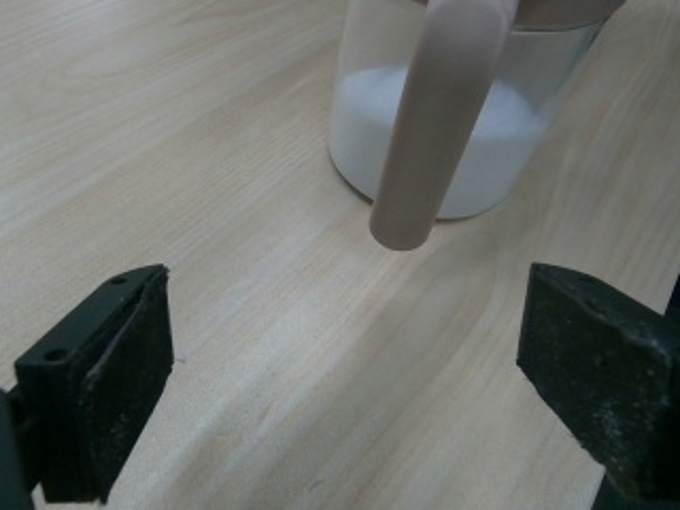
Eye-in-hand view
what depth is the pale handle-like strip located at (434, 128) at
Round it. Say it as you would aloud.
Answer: Eleven centimetres
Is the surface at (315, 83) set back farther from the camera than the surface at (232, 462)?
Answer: Yes
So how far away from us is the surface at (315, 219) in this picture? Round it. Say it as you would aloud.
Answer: Seventeen centimetres
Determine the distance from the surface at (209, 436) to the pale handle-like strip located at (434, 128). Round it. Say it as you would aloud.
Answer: Ten centimetres
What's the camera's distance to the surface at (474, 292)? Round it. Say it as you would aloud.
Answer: Sixteen centimetres
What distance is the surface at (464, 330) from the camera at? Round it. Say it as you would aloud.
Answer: Fifteen centimetres
